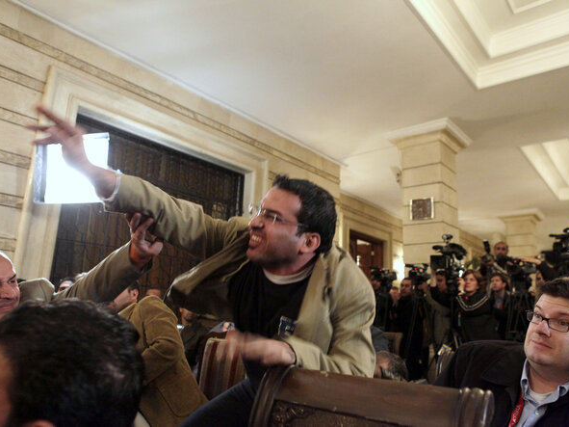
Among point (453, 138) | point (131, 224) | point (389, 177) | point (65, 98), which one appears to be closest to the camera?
point (131, 224)

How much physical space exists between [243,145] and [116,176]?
14.4 ft

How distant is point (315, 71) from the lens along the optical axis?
4.60 meters

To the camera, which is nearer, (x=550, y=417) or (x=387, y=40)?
(x=550, y=417)

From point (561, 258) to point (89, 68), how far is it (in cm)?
435

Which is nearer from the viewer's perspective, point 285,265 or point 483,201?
point 285,265

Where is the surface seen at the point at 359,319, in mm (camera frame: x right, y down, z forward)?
(217, 306, 1301)

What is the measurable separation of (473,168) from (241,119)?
4.07 m

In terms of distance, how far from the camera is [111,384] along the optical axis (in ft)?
1.80

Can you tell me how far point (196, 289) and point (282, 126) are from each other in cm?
463

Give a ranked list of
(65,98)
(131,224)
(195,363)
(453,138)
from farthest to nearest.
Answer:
(453,138)
(65,98)
(195,363)
(131,224)

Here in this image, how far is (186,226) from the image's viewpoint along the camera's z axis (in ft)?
4.33

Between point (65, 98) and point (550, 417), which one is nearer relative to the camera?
point (550, 417)

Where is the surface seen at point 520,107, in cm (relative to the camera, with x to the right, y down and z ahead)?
(274, -123, 523)

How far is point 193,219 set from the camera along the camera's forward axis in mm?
1345

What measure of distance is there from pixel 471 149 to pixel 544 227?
5.91 meters

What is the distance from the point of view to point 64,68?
3861mm

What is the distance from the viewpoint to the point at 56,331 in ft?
1.78

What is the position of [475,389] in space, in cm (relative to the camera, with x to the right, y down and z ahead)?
(24, 22, 57)

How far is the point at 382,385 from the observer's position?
65 cm

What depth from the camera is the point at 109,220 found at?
4.37m

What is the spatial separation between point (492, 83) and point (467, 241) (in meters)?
8.47

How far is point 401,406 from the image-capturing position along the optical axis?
2.01 feet
